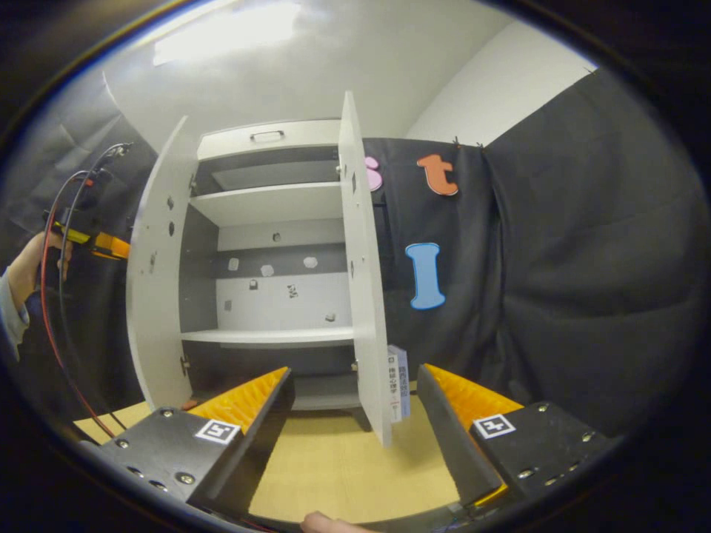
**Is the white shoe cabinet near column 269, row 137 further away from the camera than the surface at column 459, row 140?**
No.

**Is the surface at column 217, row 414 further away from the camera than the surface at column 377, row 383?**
No.

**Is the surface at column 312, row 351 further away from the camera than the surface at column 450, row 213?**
No.

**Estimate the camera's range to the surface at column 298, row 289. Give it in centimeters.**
82.9cm.

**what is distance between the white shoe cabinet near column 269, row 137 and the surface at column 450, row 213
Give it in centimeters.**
84.9cm.

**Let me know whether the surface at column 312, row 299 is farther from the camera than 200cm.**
No.

